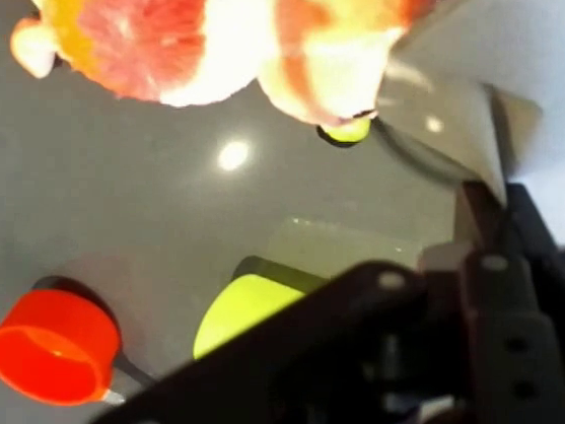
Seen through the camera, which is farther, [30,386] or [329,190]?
[30,386]

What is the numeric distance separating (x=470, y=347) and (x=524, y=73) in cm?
7.0

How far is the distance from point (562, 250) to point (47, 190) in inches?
15.44

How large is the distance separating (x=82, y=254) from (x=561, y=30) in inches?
15.57

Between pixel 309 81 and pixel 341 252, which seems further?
pixel 341 252

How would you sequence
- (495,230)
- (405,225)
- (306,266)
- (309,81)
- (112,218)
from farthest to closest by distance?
1. (112,218)
2. (306,266)
3. (405,225)
4. (309,81)
5. (495,230)

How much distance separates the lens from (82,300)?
49.5 centimetres

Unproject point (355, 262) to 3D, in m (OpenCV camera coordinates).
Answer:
(0.039, 0.026, 0.392)

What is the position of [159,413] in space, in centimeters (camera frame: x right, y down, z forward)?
(-1.4, 2.4, 9.4)

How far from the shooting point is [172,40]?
0.279m

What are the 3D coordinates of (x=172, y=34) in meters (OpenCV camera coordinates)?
(-0.040, -0.066, 0.278)

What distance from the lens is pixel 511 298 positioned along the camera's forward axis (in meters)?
0.112

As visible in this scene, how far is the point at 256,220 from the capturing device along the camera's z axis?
408mm

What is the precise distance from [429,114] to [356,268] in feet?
0.158

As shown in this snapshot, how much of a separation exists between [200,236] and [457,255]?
0.303 meters

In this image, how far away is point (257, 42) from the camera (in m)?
0.275

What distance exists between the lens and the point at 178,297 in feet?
1.533

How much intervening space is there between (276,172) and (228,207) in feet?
0.135

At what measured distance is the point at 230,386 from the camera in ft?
0.320

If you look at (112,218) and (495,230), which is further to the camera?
(112,218)

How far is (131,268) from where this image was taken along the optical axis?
473 mm

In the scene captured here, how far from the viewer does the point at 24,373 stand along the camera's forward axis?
51.3cm

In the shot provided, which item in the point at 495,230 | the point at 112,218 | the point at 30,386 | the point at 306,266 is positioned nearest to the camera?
the point at 495,230
